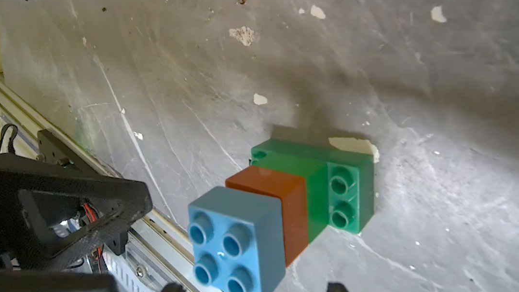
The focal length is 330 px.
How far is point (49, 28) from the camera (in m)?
0.359
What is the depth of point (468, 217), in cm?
14.0
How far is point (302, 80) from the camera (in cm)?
17.7
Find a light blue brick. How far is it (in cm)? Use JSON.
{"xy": [235, 219], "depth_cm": 11.6}
